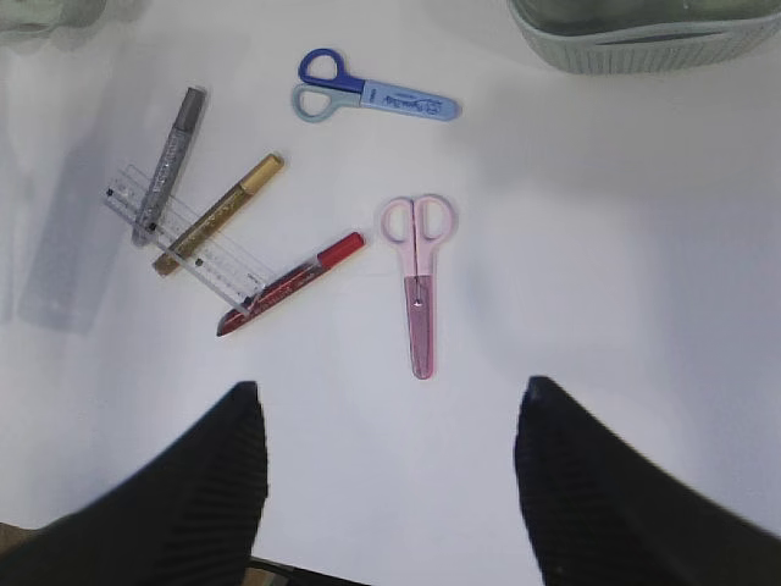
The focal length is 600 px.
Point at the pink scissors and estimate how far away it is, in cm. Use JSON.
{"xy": [416, 244], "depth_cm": 40.9}
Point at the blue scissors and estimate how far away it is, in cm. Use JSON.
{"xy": [345, 90], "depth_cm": 42.9}
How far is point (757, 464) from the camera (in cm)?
34.1
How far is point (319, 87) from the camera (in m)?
0.436
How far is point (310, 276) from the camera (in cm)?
42.4
